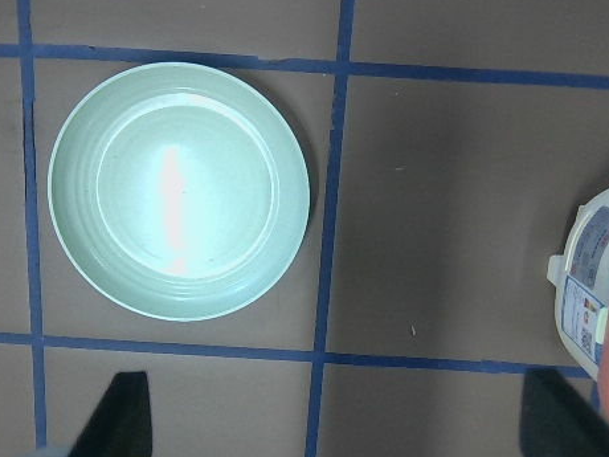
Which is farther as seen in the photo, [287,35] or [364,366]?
[364,366]

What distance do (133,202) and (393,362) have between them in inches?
9.91

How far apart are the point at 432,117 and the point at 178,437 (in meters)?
0.342

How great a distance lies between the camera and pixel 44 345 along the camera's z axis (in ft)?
1.669

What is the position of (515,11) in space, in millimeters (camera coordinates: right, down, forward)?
(160, -165, 471)

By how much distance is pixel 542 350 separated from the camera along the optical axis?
20.22 inches

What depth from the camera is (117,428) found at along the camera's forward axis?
117 millimetres

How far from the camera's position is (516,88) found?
1.575 feet

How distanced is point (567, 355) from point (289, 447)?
247 mm

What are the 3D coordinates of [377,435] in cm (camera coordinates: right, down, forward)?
(6.3, 17.7, 52.5)

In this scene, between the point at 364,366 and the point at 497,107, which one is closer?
the point at 497,107

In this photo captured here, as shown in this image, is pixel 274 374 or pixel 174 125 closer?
pixel 174 125

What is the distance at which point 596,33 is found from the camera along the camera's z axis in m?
0.475

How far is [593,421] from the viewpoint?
121 millimetres

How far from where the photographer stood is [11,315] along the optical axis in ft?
1.656

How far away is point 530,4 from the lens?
471mm

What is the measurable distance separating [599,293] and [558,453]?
0.301 m

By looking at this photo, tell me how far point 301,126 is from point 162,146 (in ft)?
0.362

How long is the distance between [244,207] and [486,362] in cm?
23.9

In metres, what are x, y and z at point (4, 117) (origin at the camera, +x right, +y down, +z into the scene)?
(-0.237, -0.088, 0.478)

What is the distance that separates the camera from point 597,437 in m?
0.116
